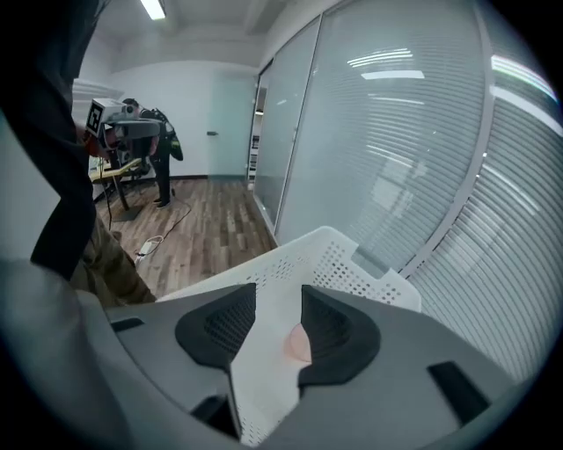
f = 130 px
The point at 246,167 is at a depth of 293 centimetres.
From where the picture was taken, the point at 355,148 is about 58 centimetres away.
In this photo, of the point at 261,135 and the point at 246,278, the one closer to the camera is the point at 246,278.
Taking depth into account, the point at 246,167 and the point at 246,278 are 313 centimetres apart.
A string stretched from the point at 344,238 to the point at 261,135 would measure 202 centimetres.
